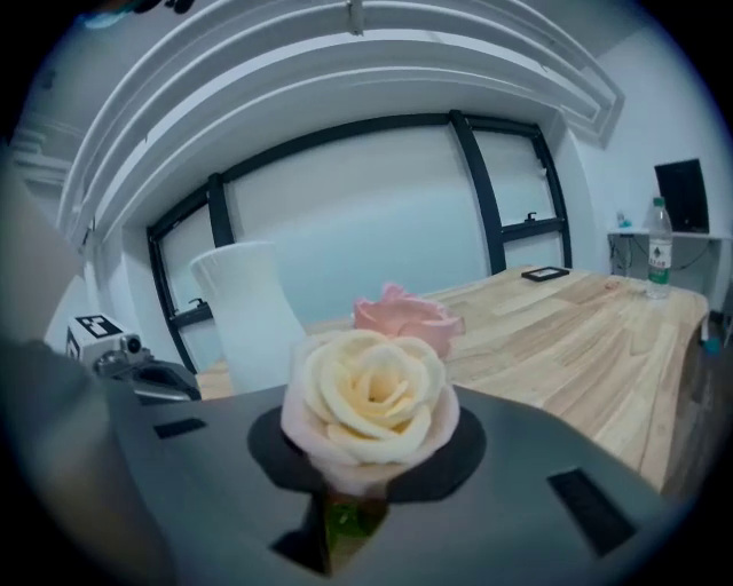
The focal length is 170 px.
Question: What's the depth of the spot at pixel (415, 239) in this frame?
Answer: Maybe 101.4 cm.

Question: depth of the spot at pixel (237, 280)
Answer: Approximately 11.9 cm.

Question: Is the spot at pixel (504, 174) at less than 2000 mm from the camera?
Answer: Yes

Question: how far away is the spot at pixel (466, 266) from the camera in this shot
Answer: It's about 105.2 cm away.

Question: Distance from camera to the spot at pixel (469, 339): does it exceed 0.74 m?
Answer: No

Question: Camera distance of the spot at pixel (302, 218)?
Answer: Looks like 97.2 cm.

